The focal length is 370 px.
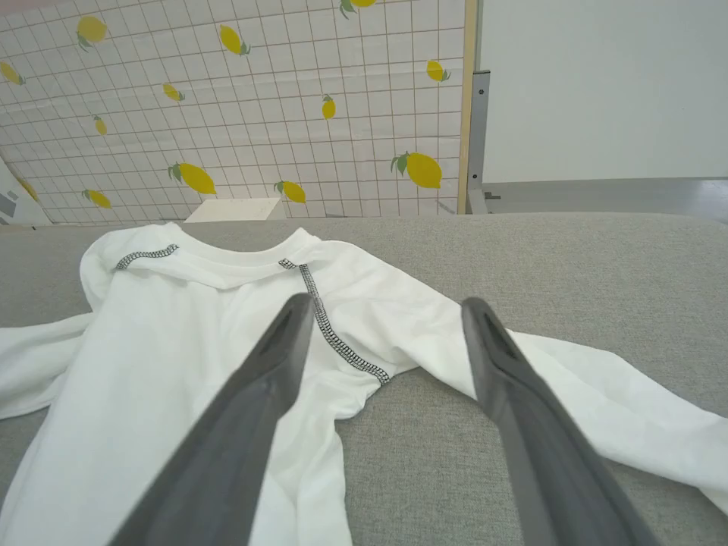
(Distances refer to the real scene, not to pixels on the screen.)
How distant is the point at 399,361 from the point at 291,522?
110 mm

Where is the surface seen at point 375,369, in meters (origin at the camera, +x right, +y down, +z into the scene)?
(0.008, 0.064, 0.249)

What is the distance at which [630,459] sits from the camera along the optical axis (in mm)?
179

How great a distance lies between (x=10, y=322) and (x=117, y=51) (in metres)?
0.748

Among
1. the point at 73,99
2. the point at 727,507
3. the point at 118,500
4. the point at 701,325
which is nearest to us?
the point at 727,507

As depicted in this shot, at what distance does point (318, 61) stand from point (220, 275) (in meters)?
0.626

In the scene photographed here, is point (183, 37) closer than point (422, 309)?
No

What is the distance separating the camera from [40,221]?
1.186 metres

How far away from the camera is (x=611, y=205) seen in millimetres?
1043

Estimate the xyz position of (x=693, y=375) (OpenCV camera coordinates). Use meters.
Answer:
(0.206, 0.064, 0.222)

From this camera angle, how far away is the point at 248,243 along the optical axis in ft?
1.352

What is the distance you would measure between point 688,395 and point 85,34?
1.159 m

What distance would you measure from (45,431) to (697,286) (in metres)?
0.469

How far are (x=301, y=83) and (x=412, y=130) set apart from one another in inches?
10.25

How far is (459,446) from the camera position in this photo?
20.7 cm

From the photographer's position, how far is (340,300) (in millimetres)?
296

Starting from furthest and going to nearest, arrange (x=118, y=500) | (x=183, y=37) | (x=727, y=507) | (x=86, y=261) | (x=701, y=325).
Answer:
(x=183, y=37), (x=86, y=261), (x=701, y=325), (x=118, y=500), (x=727, y=507)

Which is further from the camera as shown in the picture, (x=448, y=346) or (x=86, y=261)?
(x=86, y=261)

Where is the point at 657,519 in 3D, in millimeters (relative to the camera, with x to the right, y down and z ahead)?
(139, 117, 167)

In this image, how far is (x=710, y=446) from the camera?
17.6 cm

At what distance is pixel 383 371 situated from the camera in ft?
0.816

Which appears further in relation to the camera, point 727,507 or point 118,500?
point 118,500

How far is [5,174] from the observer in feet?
3.534
